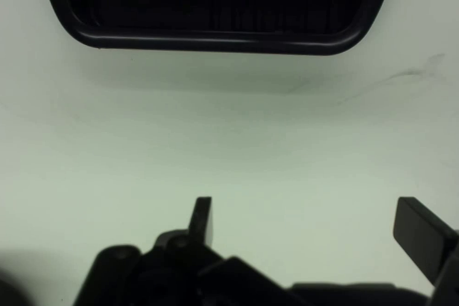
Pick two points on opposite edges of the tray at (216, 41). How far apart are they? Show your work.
Physical span ≈ 22.9 cm
Edge pixels: (63, 27), (370, 27)
Apparent span = 370 - 63 = 307 px
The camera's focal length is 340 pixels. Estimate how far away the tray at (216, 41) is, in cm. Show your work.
Distance from the camera = focal length · physical span / apparent span = 340 · 22.9 / 307 = 25.4 cm
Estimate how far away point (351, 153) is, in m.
0.29
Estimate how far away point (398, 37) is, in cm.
27.2
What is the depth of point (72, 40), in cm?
28.5
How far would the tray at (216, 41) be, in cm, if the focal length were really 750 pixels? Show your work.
Distance from the camera = focal length · physical span / apparent span = 750 · 22.9 / 307 = 55.9 cm
